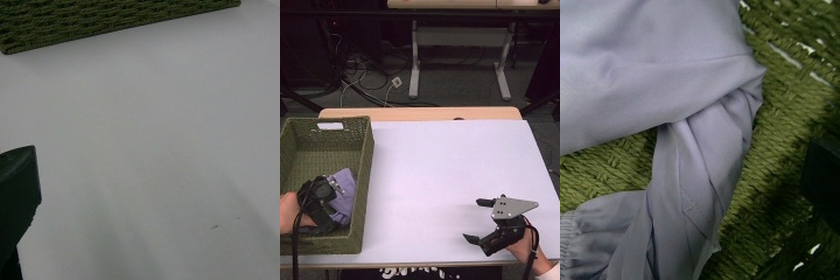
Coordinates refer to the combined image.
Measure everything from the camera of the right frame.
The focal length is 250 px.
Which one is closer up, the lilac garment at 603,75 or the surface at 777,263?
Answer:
Closer: the lilac garment at 603,75
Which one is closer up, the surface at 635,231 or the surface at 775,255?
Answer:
Closer: the surface at 635,231
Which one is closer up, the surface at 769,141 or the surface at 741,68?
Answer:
Closer: the surface at 741,68
